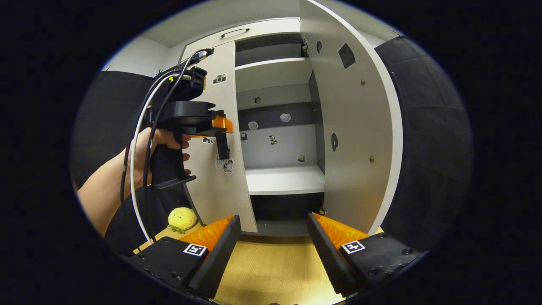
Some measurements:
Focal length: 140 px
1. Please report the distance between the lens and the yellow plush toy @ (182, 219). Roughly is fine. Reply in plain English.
The camera is 43 centimeters from the yellow plush toy @ (182, 219).
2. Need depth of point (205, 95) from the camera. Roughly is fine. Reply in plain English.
Around 27 centimeters.
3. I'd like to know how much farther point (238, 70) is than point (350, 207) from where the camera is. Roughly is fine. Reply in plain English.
It's 16 centimeters farther away.
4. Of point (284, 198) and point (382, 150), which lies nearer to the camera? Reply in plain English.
Point (382, 150) is in front.
